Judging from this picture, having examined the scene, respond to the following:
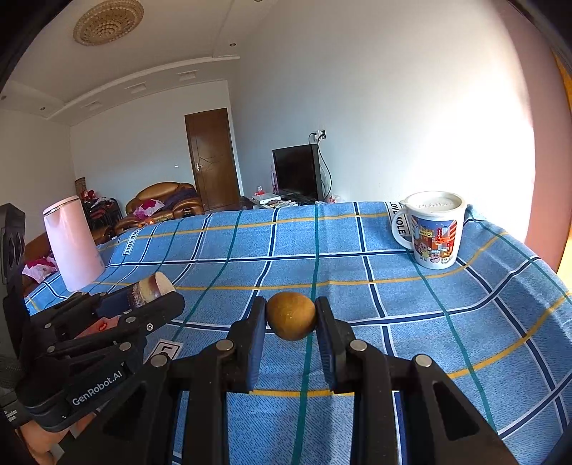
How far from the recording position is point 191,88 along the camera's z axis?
3189 mm

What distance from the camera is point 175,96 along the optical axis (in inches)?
122.49

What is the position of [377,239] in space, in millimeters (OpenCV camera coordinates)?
(150, -12, 351)

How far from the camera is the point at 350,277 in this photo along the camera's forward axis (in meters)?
0.288

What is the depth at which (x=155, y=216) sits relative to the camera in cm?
282.1

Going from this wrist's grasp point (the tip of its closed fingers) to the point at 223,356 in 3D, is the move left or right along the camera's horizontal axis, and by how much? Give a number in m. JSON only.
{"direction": "left", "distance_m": 0.025}

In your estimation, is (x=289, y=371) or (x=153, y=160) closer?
(x=289, y=371)

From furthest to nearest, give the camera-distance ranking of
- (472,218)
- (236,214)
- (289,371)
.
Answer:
(236,214) → (472,218) → (289,371)

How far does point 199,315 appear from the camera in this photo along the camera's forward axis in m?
0.254

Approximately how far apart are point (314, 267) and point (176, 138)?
4.361 m

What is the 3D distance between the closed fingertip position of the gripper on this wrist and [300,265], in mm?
210

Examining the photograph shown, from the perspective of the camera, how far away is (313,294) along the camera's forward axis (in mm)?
266

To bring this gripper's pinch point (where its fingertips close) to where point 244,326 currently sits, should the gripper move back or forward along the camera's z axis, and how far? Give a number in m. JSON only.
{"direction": "back", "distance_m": 0.039}

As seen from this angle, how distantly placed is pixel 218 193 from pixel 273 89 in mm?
2660

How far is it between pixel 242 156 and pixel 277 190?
6.186 ft

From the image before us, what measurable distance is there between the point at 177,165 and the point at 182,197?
91.2 cm

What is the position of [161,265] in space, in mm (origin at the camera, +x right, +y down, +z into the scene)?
(-260, 38, 395)

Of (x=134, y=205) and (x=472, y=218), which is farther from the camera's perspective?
(x=134, y=205)

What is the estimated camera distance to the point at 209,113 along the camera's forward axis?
360.0cm

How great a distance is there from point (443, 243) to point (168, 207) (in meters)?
3.598

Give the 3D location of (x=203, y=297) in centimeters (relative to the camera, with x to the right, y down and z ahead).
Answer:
(-12.0, 7.2, 28.9)

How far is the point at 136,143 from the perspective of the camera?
307.8cm

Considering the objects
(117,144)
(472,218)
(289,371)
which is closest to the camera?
(289,371)

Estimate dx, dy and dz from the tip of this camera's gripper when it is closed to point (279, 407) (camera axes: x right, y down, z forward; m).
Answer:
(-0.009, 0.087, 0.007)

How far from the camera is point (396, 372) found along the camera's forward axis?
0.063 meters

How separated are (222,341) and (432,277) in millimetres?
291
